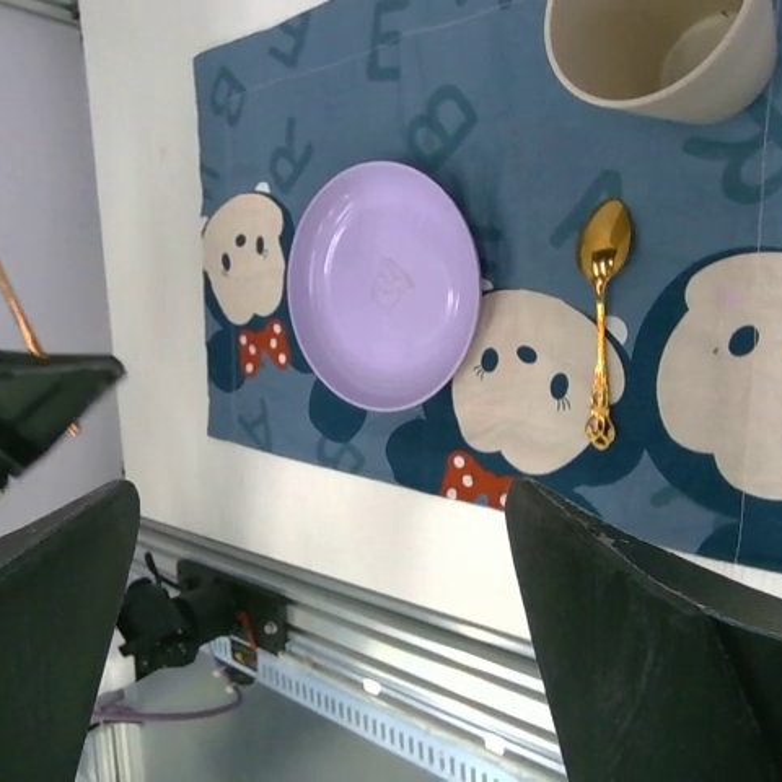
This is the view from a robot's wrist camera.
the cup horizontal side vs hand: Right
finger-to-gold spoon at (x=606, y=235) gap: 13.3 inches
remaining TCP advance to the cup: 11.6 inches
